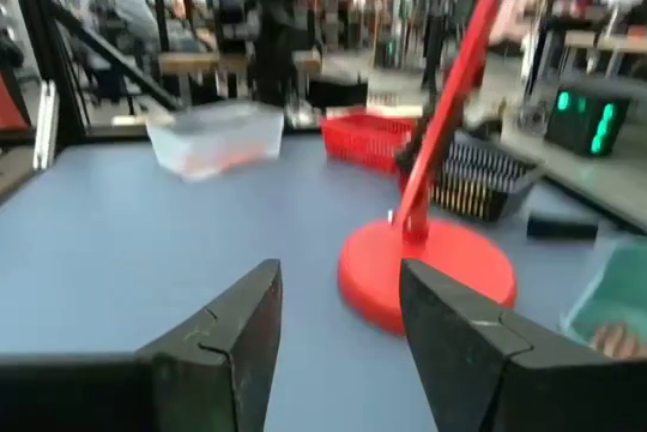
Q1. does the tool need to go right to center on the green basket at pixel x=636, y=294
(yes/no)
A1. Yes

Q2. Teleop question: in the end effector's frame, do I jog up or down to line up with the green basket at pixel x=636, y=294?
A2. It's down.

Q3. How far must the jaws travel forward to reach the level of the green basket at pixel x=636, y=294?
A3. Close to 0.16 m.

